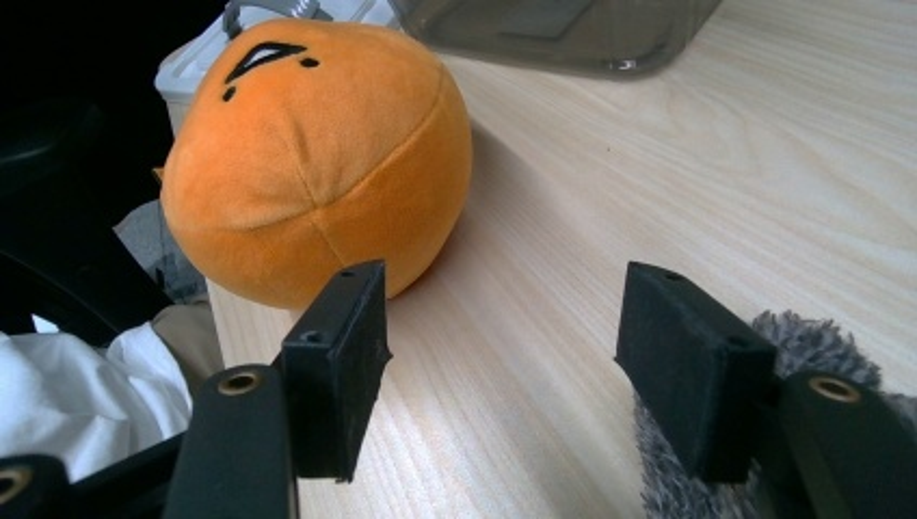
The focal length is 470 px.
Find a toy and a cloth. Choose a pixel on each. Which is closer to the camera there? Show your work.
Toy: at (319, 152), depth ≈ 14.2 cm
Cloth: at (799, 351), depth ≈ 8.9 cm
Comparison: 8.9 < 14.2
Answer: cloth
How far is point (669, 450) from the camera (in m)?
0.128
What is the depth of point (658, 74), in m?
0.240
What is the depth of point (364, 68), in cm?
15.3
